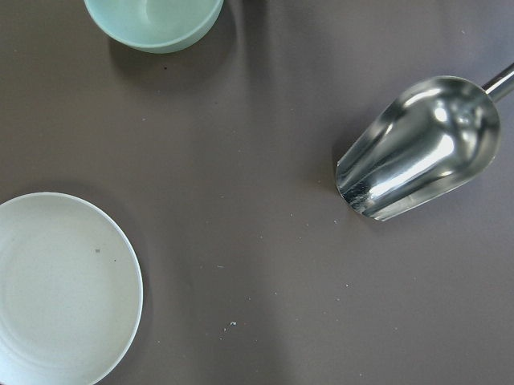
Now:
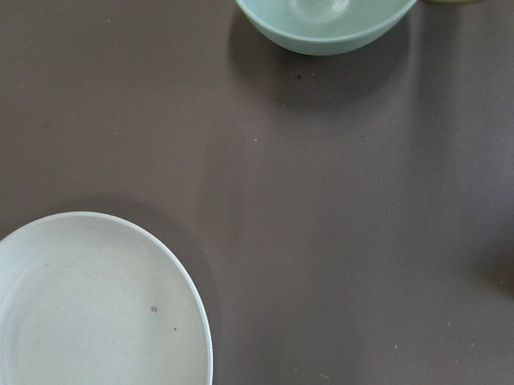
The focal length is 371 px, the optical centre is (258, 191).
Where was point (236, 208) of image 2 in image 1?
[140, 170]
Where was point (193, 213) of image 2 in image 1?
[111, 180]
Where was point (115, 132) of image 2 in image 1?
[41, 134]
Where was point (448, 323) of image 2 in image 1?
[291, 215]
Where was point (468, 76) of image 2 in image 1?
[279, 47]
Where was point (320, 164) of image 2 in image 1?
[191, 127]
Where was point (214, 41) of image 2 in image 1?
[99, 52]
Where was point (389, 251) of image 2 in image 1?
[247, 177]
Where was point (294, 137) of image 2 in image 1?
[170, 112]
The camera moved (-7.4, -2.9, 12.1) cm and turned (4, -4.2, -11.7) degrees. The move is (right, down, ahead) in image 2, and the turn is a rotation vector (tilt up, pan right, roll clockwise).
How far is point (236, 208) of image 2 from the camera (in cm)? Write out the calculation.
Same point in image 1: (140, 170)
Lens distortion: small
Without the rotation = (140, 170) rotated by (-4, 4.2, 11.7) degrees = (173, 176)
Shift in x = 173 - 236 = -63 px
Pixels from centre = 173 - 258 = -85 px
Depth = (focal length * move right - pixels from centre * move ahead) / shift = (371 * (-7.4) - (-85) * 12.1) / (-63) = (-2745.4 - (-1028.5)) / (-63) = -1716.9 / (-63) = 27.3 cm
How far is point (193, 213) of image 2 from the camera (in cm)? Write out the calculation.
Same point in image 1: (111, 180)
Lens distortion: small
Without the rotation = (111, 180) rotated by (-4, 4.2, 11.7) degrees = (144, 180)
Shift in x = 144 - 193 = -49 px
Pixels from centre = 144 - 258 = -114 px
Depth = (focal length * move right - pixels from centre * move ahead) / shift = (371 * (-7.4) - (-114) * 12.1) / (-49) = (-2745.4 - (-1379.4)) / (-49) = -1366 / (-49) = 27.9 cm
